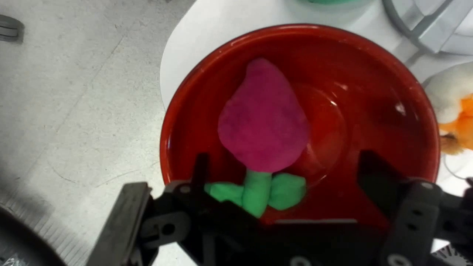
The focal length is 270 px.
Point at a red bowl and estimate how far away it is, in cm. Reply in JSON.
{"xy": [365, 103], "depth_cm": 17.1}
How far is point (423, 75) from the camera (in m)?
0.210
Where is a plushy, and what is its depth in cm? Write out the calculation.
Pixel: (449, 86)
Edges: (448, 68), (448, 153)
Apparent size = 153 - 68 = 85 px
True size ≈ 5.9 cm
Depth = focal length × true size / apparent size = 270 × 5.9 / 85 = 18.7 cm
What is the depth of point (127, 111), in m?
0.752
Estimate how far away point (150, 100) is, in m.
0.733
